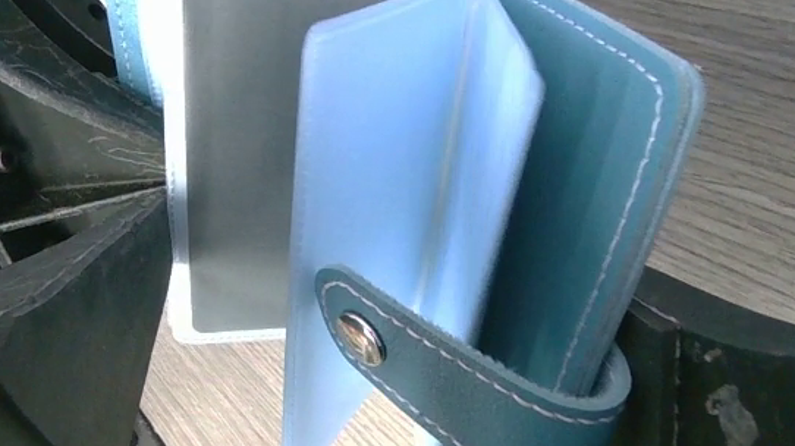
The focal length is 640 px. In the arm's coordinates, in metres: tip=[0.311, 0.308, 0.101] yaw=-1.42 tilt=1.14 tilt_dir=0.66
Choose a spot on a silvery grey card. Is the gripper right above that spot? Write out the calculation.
Silvery grey card: at (232, 157)
Spot straight below the gripper: (531, 200)
Gap right in the image ≈ -0.006 m
Gap up in the image ≈ 0.013 m
Image right, in the arm's axes = (cos(yaw), sin(yaw)) = (cos(-1.42), sin(-1.42)) = (0.150, -0.989)
Image up, in the arm's axes = (-sin(yaw), cos(yaw)) = (0.989, 0.150)
Move = gap right × image right + gap up × image up = -0.006 × (0.150, -0.989) + 0.013 × (0.989, 0.150) = (0.012, 0.008) m
New position = tip + move = (0.311, 0.308) + (0.012, 0.008) = (0.323, 0.316) m
Length of the move = √(0.012² + 0.008²) = 0.014 m
Lined up (within 0.02 m)? 0.014 < 0.02, so yes
